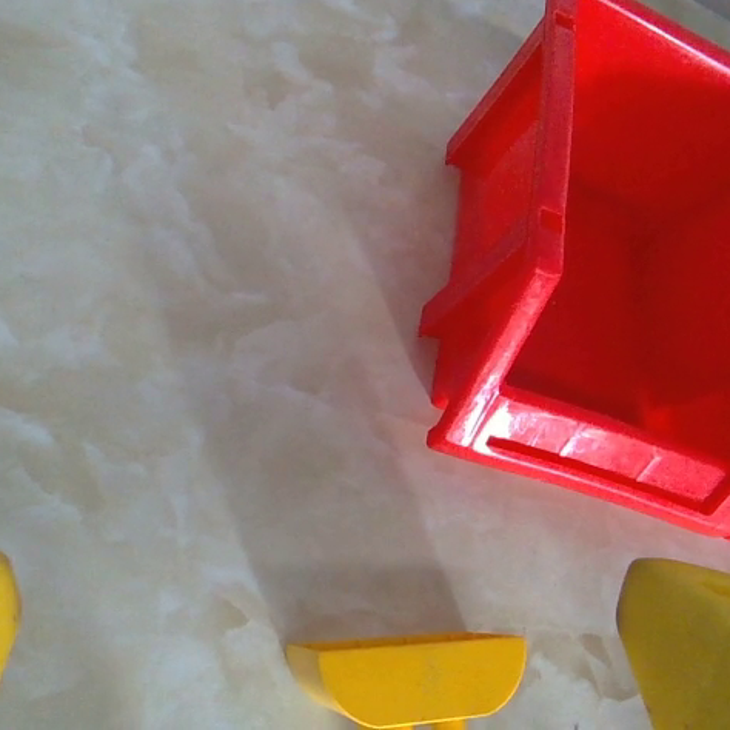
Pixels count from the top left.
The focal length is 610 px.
fingertip move to the yellow brick: 23 mm to the right, then 72 mm down, then 39 mm forward
